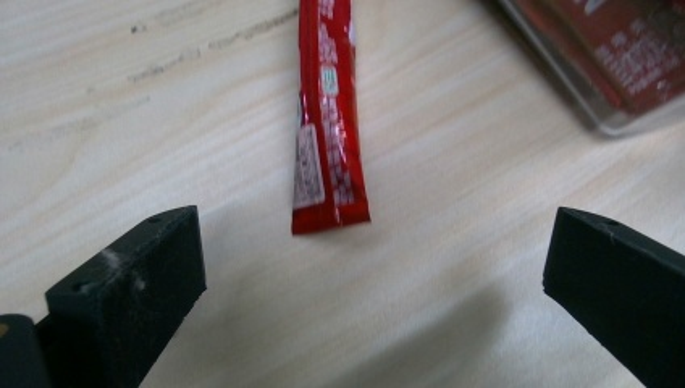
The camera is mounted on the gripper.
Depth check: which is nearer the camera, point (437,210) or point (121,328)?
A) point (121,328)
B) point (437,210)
A) point (121,328)
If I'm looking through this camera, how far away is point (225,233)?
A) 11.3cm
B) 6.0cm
A) 11.3cm
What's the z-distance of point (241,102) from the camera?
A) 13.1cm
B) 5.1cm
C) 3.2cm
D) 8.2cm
A) 13.1cm
